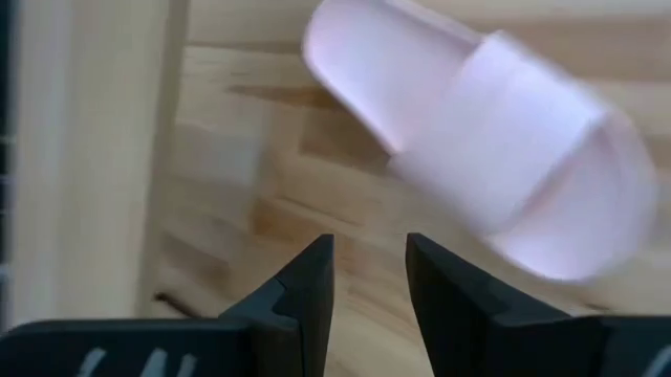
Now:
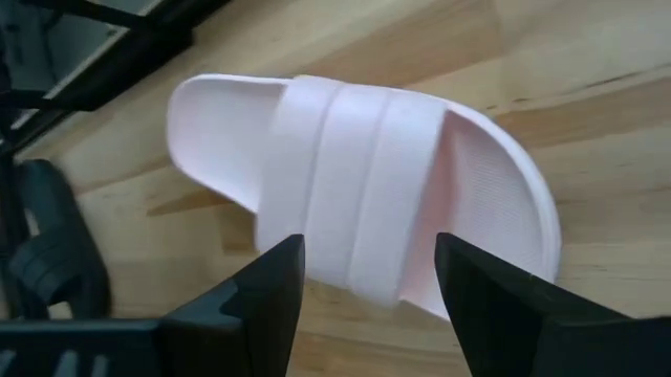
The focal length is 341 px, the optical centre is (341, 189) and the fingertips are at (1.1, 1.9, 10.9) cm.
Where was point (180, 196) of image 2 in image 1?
[274, 85]
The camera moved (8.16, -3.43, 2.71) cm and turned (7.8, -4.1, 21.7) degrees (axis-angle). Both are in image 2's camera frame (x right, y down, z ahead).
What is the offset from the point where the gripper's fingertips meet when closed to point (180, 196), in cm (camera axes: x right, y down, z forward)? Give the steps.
Match in image 1: (274, 85)
Lens distortion: small
Without the rotation = (274, 85) rotated by (-7.8, 4.1, -21.7) degrees = (276, 160)
Disparity in x = 276 - 180 = 96 px
Pixels from centre = 276 - 341 = -65 px
Depth = (focal length * move right - pixels from centre * move ahead) / disparity = (341 * 8.16 - (-65) * 2.71) / 96 = (2782.56 - (-176.15)) / 96 = 2958.71 / 96 = 30.8 cm
Right of the camera = (x - centre x) * depth / focal length = (180 - 341) * 30.8 / 341 = -14.5 cm
Down from the camera = (y - centre y) * depth / focal length = (196 - 189) * 30.8 / 341 = 0.6 cm
Offset = (right, down, depth) - fingertips = (-14.5, 0.6, 30.8) - (1.1, 1.9, 10.9) = (-15.6, -1.3, 19.9) cm
Between the fingers? no
